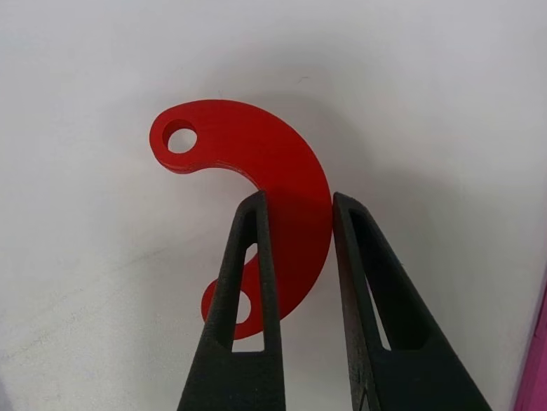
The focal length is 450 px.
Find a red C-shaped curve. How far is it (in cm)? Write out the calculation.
Pixel: (250, 145)
Edge pixels: (193, 102), (322, 267)
Apparent size = √((322 - 193)² + (267 - 102)²) = 209 px
True size ≈ 6.1 cm
Distance = focal length × true size / apparent size = 450 × 6.1 / 209 = 13.1 cm
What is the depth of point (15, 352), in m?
0.149
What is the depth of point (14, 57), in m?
0.163
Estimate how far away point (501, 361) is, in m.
0.141
